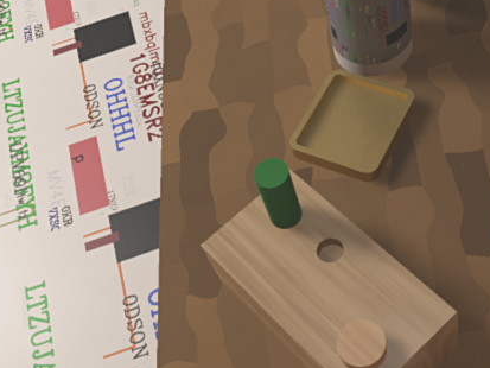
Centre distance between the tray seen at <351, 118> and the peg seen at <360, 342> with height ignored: 20.7cm
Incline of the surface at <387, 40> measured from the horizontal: 90 deg
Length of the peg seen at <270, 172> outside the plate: 5.1cm
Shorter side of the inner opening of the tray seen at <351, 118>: 6.5cm
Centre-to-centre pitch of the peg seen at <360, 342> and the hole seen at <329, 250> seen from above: 7.0cm
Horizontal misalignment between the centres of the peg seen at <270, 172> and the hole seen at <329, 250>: 4.1cm
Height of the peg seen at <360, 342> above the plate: 1.1cm
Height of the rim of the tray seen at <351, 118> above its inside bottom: 0.8cm
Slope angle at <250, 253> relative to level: 0 deg
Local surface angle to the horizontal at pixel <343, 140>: 0 deg
